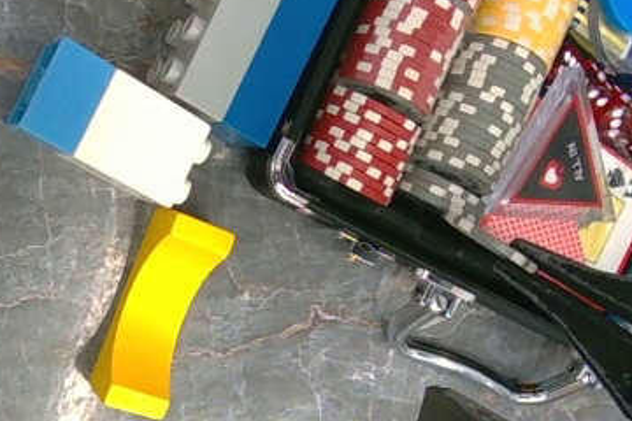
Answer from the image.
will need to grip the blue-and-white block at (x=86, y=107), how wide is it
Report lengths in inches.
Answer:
I'd estimate 1.3 in.
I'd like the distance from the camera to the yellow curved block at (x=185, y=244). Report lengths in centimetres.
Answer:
Approximately 27.7 cm.
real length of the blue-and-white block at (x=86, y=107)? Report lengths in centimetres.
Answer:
Estimated 6.0 cm.
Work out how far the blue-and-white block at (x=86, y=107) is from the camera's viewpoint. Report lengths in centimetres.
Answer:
Its depth is about 24.3 cm.
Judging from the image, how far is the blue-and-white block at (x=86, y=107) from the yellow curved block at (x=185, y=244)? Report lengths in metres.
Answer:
The distance is about 0.061 m.
